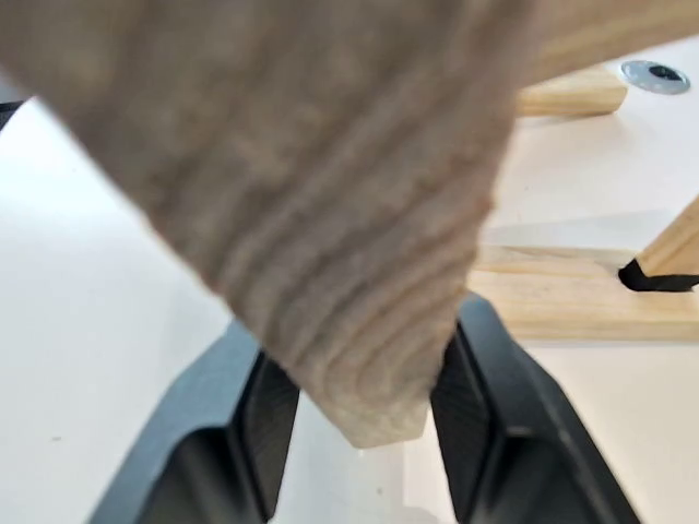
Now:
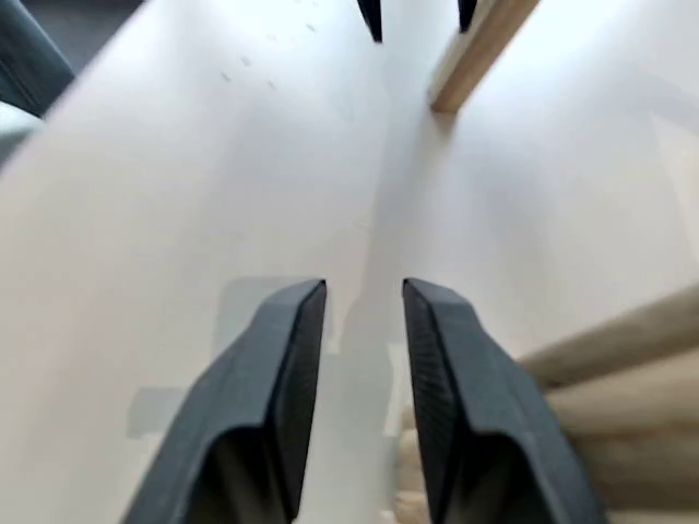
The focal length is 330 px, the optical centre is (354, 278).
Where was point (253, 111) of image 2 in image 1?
[115, 204]
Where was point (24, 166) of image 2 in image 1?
out of view
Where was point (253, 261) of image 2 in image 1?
[111, 310]
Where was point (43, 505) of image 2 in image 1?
out of view
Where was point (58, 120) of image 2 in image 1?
out of view
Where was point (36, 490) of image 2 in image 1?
out of view
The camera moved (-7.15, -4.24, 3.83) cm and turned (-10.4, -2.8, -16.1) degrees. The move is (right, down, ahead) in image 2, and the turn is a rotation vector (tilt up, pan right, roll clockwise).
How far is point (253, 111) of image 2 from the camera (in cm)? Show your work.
In image 1: (115, 204)
Lens distortion: small
Without the rotation = (115, 204) rotated by (10.4, 2.8, 16.1) degrees = (161, 76)
Disparity in x = 161 - 253 = -92 px
Pixels from centre = 161 - 354 = -193 px
Depth = (focal length × move right - pixels from centre × move ahead) / disparity = (330 × (-7.15) - (-193) × 3.83) / (-92) = (-2359.5 - (-739.19)) / (-92) = -1620.31 / (-92) = 17.6 cm
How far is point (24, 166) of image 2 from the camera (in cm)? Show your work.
In image 1: out of view, so can't triangulate
Depth ≈ 15.3 cm
